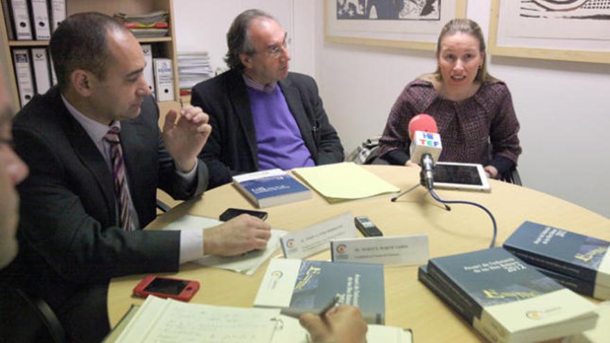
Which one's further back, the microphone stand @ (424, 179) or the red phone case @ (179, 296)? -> The microphone stand.
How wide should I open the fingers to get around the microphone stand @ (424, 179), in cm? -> 13.7 cm.
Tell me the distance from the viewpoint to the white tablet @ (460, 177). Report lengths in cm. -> 174.7 cm.
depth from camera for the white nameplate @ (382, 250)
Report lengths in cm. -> 127.4 cm.
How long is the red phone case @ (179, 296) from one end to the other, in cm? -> 12.0 cm.
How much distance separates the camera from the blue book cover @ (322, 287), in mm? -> 1157 mm.
